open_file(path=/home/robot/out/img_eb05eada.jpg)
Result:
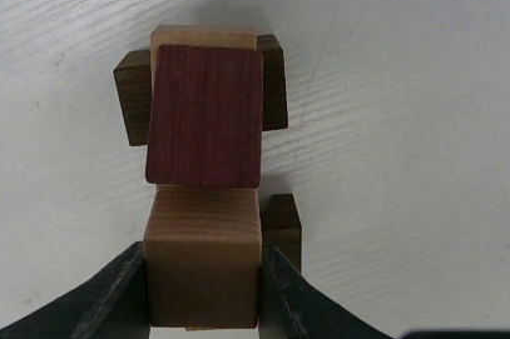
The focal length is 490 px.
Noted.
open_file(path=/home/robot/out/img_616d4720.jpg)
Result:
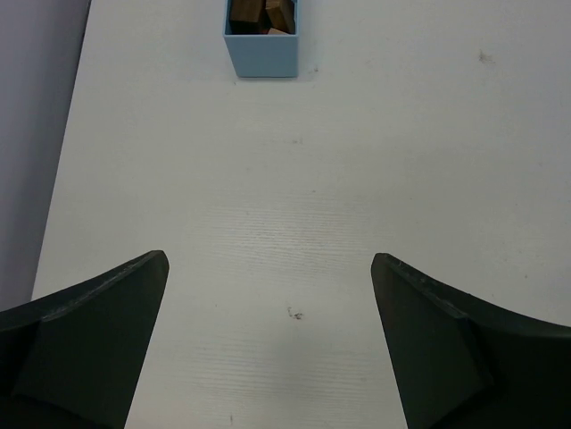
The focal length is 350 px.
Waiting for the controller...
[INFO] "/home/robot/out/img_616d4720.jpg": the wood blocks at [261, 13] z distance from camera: 34.4 cm
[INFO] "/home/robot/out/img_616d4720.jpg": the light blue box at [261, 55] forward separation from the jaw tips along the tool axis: 28.3 cm
